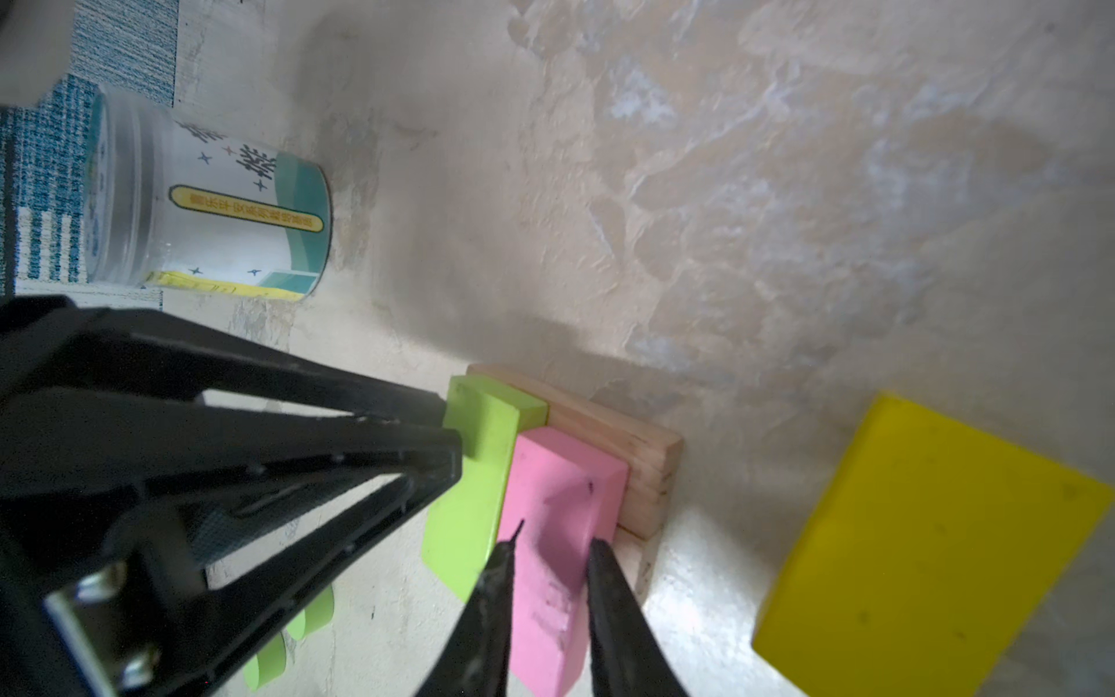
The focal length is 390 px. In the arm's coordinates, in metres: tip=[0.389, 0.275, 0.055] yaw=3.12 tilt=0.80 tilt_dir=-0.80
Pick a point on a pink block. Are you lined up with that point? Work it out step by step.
Pink block: at (567, 482)
Where the gripper would land if it went straight down: (558, 559)
Gap right in the image ≈ 0.003 m
Gap up in the image ≈ 0.018 m
Image right, in the arm's axes = (cos(yaw), sin(yaw)) = (cos(3.12), sin(3.12)) = (-1.000, 0.022)
Image up, in the arm's axes = (-sin(yaw), cos(yaw)) = (-0.022, -1.000)
Move = gap right × image right + gap up × image up = 0.003 × (-1.000, 0.022) + 0.018 × (-0.022, -1.000) = (-0.003, -0.018) m
Goal = tip + move = (0.389, 0.275) + (-0.003, -0.018) = (0.386, 0.257) m
Length of the move = √((-0.003)² + (-0.018)²) = 0.018 m
Lined up (within 0.02 m)? 0.018 < 0.02, so yes
